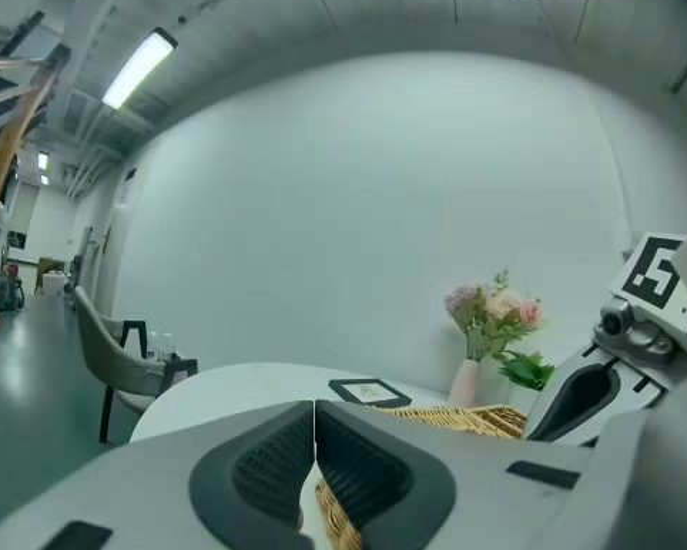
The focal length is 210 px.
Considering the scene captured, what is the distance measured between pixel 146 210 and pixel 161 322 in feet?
3.299

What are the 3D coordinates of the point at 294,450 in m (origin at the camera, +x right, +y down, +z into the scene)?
(-0.019, 0.074, 0.072)

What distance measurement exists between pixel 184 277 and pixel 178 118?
5.557 feet

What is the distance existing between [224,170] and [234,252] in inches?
20.50

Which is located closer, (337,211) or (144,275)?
(337,211)

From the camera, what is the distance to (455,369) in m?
0.556

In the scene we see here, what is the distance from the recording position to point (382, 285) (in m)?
0.663

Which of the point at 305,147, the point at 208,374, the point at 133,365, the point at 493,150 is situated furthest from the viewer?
the point at 305,147

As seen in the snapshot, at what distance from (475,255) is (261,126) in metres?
1.158

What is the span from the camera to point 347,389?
0.413m

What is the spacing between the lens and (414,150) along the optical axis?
71.7 centimetres

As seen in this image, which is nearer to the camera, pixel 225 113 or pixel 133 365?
pixel 133 365

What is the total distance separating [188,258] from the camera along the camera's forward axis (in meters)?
0.975

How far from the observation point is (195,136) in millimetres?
1225

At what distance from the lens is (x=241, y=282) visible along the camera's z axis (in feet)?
2.716

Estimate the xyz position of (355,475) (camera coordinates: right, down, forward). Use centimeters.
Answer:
(0.7, 7.6, 6.3)

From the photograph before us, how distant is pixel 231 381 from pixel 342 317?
409mm

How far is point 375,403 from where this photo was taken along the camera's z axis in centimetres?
37.5

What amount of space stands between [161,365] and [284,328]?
42.2 cm

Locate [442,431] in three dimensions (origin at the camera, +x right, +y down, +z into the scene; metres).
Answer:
(0.038, 0.055, 0.065)

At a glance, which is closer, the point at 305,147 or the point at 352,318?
the point at 352,318

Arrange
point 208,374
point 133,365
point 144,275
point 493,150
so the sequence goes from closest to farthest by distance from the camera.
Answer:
point 208,374, point 133,365, point 493,150, point 144,275

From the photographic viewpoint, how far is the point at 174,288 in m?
0.976
